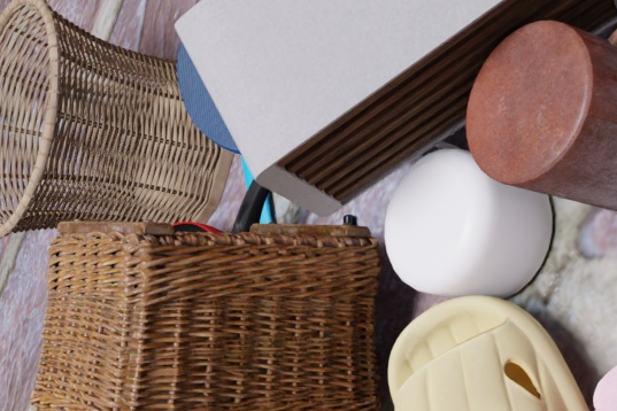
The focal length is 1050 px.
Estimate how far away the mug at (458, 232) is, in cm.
68.6
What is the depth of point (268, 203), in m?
0.936
